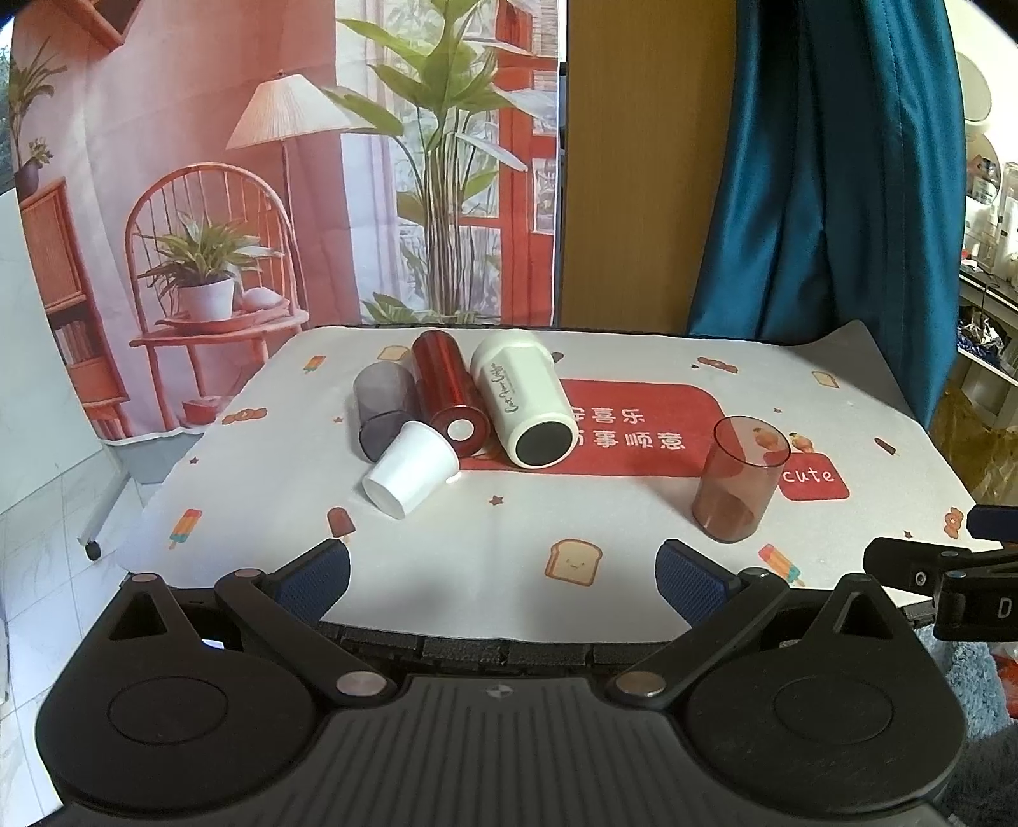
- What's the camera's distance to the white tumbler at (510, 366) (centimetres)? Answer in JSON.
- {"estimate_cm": 46.3}
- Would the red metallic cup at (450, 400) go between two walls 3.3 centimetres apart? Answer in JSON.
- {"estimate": false}
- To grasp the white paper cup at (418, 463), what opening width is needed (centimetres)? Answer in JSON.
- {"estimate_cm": 5.3}
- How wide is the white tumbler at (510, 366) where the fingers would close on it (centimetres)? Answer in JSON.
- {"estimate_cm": 7.5}
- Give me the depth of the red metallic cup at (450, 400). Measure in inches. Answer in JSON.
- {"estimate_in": 18.0}
